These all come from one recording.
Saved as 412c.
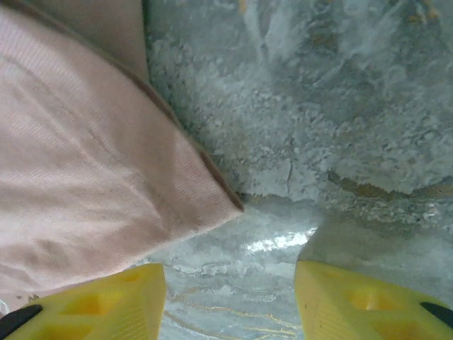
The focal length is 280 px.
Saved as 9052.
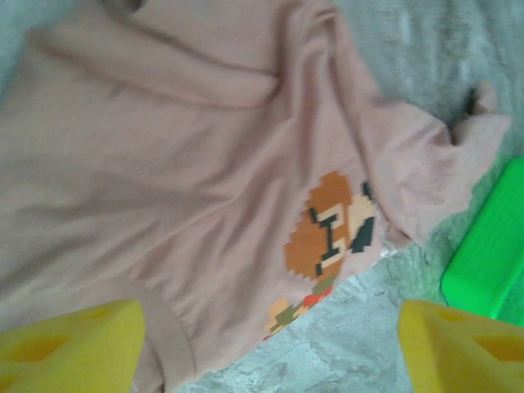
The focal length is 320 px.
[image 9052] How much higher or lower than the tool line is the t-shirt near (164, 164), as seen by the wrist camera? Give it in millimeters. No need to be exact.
up: 2
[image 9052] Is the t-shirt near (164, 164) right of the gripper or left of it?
left
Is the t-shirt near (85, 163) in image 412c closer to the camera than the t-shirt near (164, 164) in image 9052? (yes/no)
yes
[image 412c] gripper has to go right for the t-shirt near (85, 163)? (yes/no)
no
